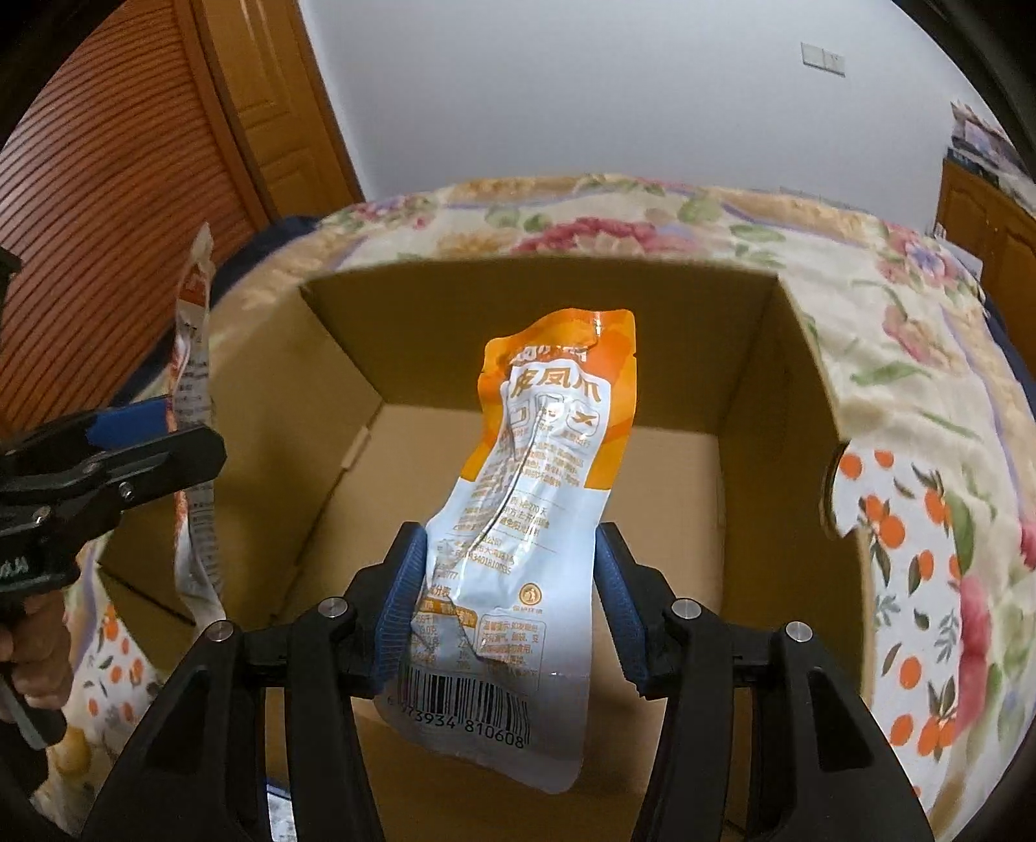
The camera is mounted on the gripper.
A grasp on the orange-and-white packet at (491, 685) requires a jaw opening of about 5.1 centimeters.
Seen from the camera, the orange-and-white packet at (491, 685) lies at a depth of 8.6 centimeters.
